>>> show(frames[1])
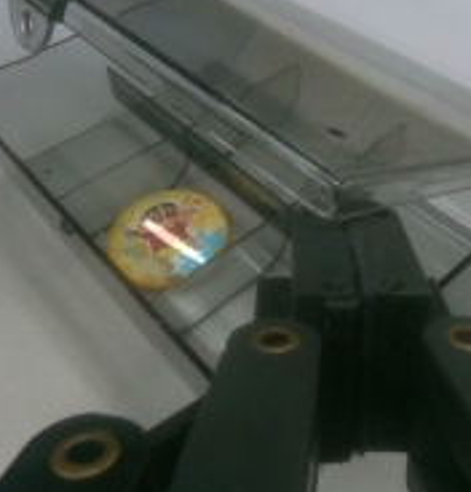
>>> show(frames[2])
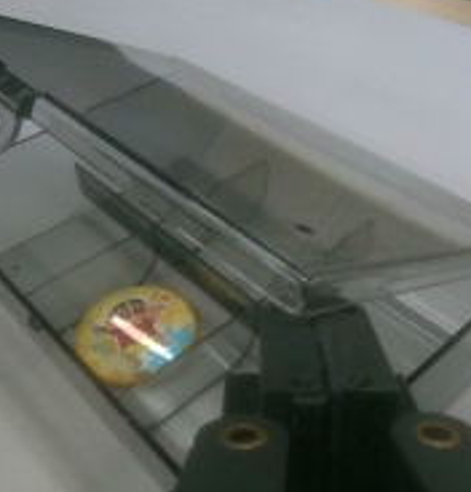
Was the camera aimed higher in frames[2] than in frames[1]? Yes
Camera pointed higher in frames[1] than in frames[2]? No
